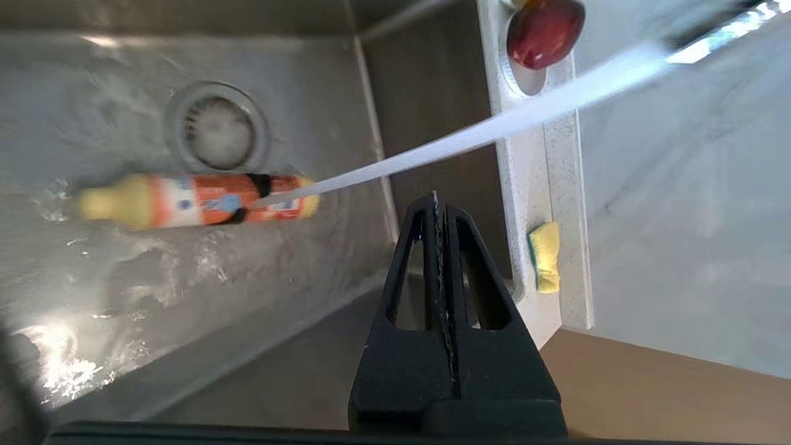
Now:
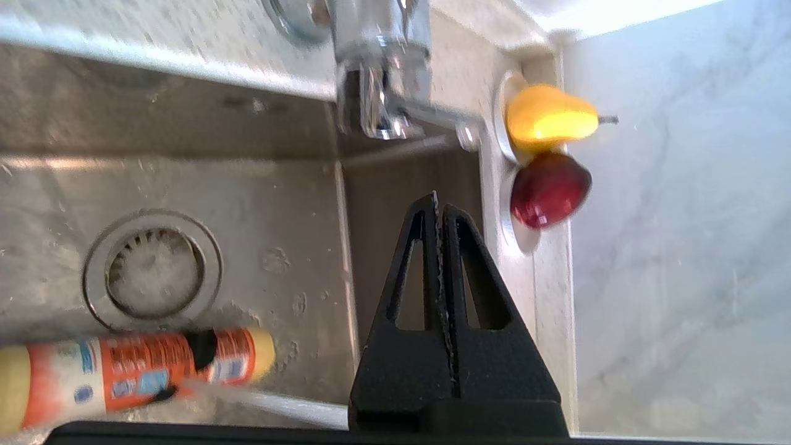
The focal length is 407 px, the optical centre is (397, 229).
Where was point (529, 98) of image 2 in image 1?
out of view
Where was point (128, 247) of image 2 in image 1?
[195, 113]
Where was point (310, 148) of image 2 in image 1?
[327, 17]
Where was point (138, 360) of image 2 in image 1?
[218, 187]
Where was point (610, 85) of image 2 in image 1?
out of view
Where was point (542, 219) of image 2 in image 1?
[539, 59]
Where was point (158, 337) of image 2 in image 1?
[230, 175]
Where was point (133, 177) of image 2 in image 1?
[188, 54]
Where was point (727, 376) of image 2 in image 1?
[716, 184]
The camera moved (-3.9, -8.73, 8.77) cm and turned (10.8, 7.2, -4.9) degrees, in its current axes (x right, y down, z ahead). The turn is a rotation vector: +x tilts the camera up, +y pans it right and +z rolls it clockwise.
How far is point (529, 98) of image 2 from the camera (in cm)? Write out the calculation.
Same point in image 1: out of view, so can't triangulate
Depth by eye: about 44.4 cm
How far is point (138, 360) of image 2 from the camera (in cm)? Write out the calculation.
Same point in image 1: (218, 187)
Lens distortion: small
Without the rotation = (218, 187) rotated by (-10.8, -7.2, 4.9) degrees = (155, 245)
Shift in y = 245 - 360 = -115 px
Pixels from centre = 245 - 229 = 16 px
Depth = (focal length * move down - pixels from centre * move ahead) / shift = (407 * (-8.73) - 16 * 8.77) / (-115) = (-3553.11 - 140.32) / (-115) = -3693.43 / (-115) = 32.1 cm
